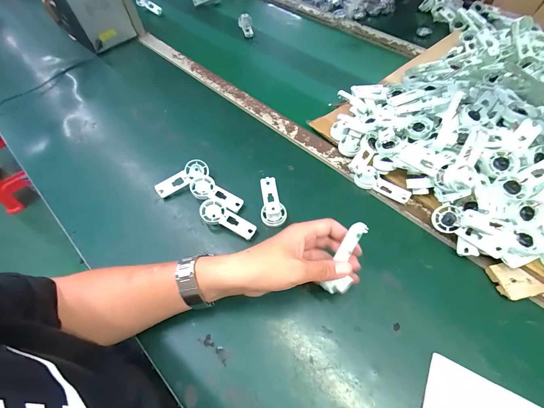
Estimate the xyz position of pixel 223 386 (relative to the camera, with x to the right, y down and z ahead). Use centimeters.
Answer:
(-5.8, 21.8, 32.3)

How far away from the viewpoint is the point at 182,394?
1.043 ft

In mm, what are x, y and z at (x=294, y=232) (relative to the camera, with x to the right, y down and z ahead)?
(26, 32, 309)

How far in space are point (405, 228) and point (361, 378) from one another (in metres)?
0.22

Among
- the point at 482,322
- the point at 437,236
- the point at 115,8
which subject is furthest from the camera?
the point at 115,8

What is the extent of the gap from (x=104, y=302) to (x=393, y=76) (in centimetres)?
71.8

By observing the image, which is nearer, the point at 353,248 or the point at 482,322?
the point at 353,248

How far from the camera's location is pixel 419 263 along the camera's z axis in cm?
39.8

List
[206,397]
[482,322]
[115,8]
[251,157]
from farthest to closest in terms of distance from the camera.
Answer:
[115,8] > [251,157] > [482,322] > [206,397]

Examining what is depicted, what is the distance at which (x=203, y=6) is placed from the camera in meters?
0.84

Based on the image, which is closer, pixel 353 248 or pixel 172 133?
pixel 353 248

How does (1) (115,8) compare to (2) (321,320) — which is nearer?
(2) (321,320)

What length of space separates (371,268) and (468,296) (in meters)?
0.13

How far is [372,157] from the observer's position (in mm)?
464

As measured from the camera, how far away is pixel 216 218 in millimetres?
418

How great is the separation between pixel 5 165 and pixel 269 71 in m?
1.55

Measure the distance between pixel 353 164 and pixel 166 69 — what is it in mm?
545

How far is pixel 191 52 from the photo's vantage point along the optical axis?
0.78 m

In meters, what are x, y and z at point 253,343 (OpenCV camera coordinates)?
(-0.024, 0.178, 0.346)

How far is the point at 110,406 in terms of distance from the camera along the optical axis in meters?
0.26

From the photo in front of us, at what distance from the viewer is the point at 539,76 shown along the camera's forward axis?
551mm

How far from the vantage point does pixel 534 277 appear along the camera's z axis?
360 millimetres

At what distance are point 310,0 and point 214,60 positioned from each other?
41.5cm
